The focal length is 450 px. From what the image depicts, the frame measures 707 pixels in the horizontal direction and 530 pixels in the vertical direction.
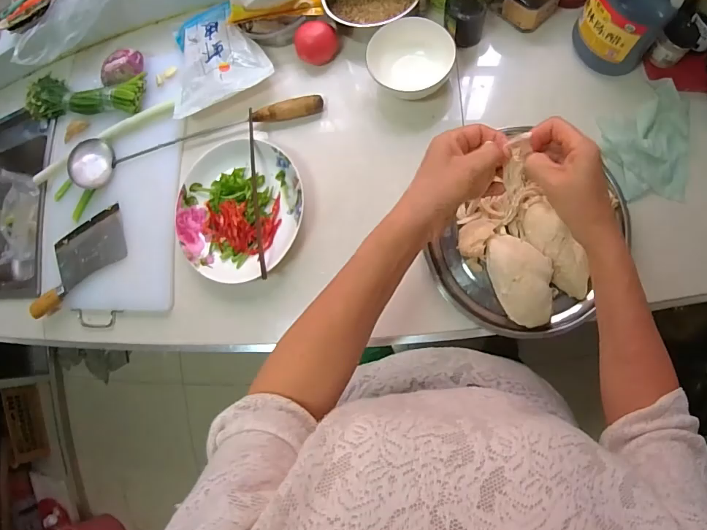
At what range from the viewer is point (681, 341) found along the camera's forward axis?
3.358 ft

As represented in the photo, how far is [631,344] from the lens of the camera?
33.2 cm

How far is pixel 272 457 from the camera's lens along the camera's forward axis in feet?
0.976

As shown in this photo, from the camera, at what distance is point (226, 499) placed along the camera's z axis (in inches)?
9.53

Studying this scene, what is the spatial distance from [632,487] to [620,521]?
0.035 m

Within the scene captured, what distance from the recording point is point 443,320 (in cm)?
58.3

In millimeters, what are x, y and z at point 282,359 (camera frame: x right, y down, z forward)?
(-62, 80, 377)

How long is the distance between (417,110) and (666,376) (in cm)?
48.3

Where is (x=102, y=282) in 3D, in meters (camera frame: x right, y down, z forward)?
(-0.444, 0.034, 0.696)

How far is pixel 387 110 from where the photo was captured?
0.631m

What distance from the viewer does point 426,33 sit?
0.572 m

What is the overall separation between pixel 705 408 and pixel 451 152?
1262 millimetres

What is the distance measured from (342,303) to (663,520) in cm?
29.3

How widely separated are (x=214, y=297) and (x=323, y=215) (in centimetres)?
20.5

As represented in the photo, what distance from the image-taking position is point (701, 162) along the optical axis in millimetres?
539

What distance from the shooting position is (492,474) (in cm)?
26.3

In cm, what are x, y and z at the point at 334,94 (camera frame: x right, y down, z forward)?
(-3.7, -25.8, 65.7)

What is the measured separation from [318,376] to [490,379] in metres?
0.184
